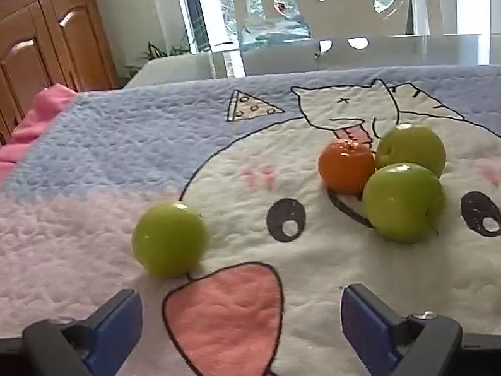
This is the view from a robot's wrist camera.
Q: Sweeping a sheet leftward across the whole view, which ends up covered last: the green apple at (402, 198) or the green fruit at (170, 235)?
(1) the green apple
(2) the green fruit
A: (2)
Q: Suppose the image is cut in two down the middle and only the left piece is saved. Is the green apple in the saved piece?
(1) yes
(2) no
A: (2)
